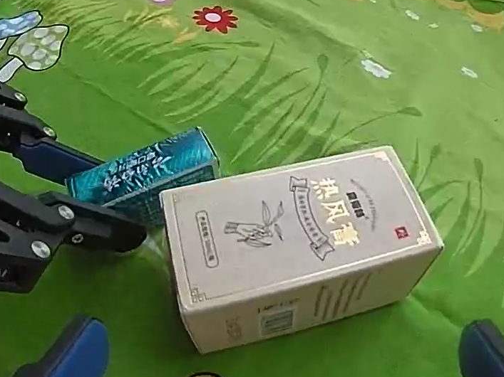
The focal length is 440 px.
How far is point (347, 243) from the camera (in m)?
0.15
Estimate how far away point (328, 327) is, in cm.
18.4
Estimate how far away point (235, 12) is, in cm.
31.8
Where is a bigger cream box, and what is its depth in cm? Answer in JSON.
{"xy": [288, 249], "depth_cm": 14.9}
